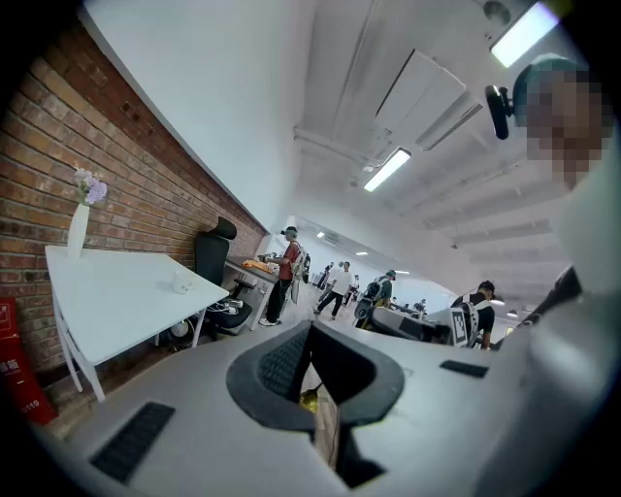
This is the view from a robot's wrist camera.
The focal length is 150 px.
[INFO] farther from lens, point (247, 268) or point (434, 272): point (434, 272)
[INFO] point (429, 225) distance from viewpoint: 3.9 meters
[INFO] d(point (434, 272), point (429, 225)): 1.6 meters
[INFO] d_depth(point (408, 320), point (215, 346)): 0.1 meters
